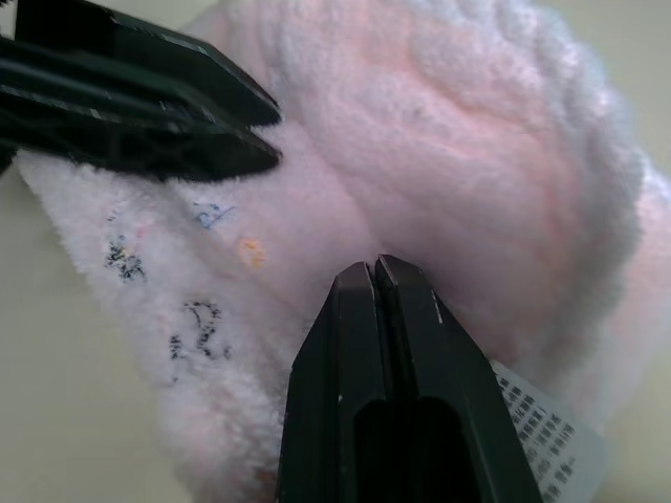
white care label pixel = (x=545, y=434)
